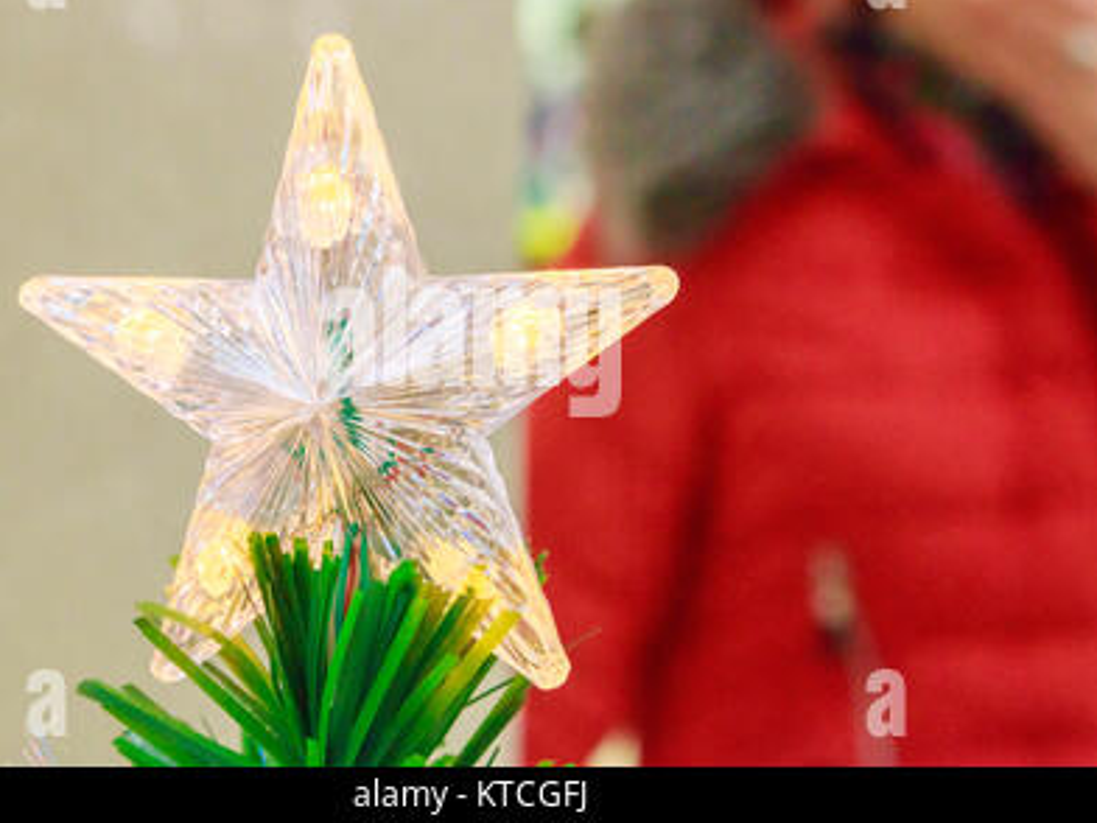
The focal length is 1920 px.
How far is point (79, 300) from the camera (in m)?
0.442
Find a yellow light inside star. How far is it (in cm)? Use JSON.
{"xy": [326, 205], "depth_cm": 43.8}
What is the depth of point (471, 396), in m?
0.436
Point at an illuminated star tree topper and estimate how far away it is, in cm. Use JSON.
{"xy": [351, 379], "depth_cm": 42.9}
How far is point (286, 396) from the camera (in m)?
0.429
